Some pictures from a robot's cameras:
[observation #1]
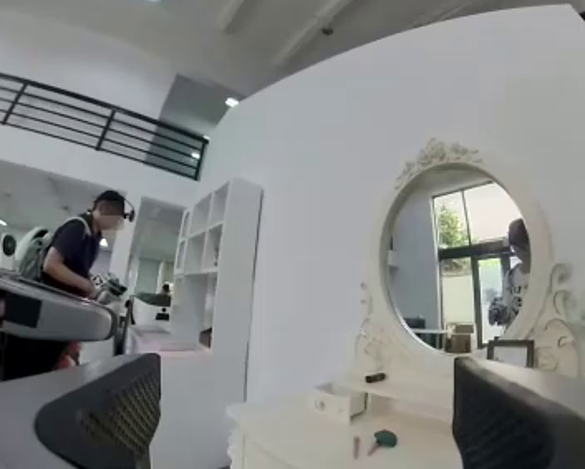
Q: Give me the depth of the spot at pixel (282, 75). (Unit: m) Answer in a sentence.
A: Measured from the camera, the spot at pixel (282, 75) is 5.19 m away.
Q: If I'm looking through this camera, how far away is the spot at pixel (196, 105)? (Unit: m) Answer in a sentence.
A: The spot at pixel (196, 105) appears at a camera distance of 4.33 m.
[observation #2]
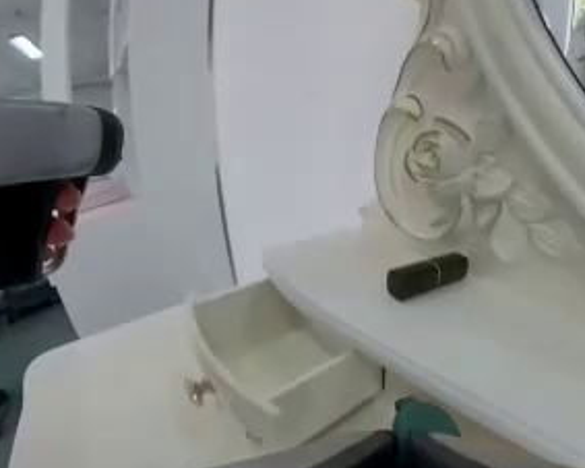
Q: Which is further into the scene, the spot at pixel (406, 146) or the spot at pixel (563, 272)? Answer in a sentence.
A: Of the spot at pixel (406, 146) and the spot at pixel (563, 272), the one farther from the camera is the spot at pixel (406, 146).
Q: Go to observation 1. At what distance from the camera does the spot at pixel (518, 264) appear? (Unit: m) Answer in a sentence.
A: The spot at pixel (518, 264) is at a depth of 0.53 m.
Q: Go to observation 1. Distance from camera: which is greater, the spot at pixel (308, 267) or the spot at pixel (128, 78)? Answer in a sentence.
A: Of the pair the spot at pixel (308, 267) and the spot at pixel (128, 78), the one farther out is the spot at pixel (128, 78).
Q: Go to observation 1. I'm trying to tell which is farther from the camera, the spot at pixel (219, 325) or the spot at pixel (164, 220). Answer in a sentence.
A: Of the spot at pixel (219, 325) and the spot at pixel (164, 220), the one with the larger depth is the spot at pixel (164, 220).
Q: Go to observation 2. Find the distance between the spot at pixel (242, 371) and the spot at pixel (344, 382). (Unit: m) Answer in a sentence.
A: The 3D distance between the spot at pixel (242, 371) and the spot at pixel (344, 382) comes to 0.12 m.
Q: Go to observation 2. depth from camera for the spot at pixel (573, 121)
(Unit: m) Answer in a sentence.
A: The range from the camera to the spot at pixel (573, 121) is 0.14 m.
